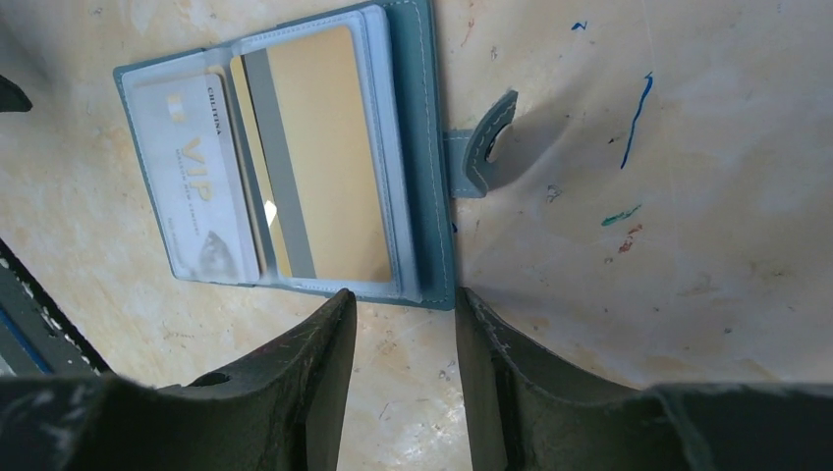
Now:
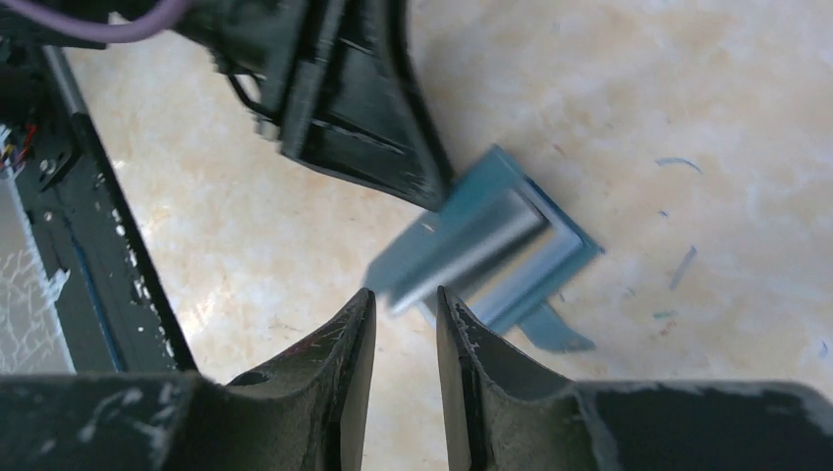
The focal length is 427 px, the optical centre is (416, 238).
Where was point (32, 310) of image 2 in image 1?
out of view
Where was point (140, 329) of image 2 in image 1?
[70, 361]
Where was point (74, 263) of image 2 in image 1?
out of view
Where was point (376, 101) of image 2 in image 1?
out of view
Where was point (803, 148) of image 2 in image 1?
out of view
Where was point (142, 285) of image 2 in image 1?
[49, 316]
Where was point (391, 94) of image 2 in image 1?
moved
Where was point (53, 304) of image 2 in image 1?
out of view
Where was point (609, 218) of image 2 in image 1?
[488, 68]
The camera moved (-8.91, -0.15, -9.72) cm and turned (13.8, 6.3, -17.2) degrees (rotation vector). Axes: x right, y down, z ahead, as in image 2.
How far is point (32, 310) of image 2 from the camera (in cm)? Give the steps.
Same point in image 1: out of view, so can't triangulate
Estimated depth: about 42.9 cm
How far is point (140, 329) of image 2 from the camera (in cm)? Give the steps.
Same point in image 1: (70, 361)
Lens distortion: small
Corrected for the turn = (70, 361) rotated by (-13.8, -6.3, 17.2) degrees = (-91, 360)
Disparity in x = -91 - 140 = -231 px
Pixels from centre = -91 - 416 = -507 px
Depth = (focal length * move right - pixels from centre * move ahead) / disparity = (427 * (-8.91) - (-507) * (-9.72)) / (-231) = (-3804.57 - 4928.04) / (-231) = -8732.61 / (-231) = 37.8 cm
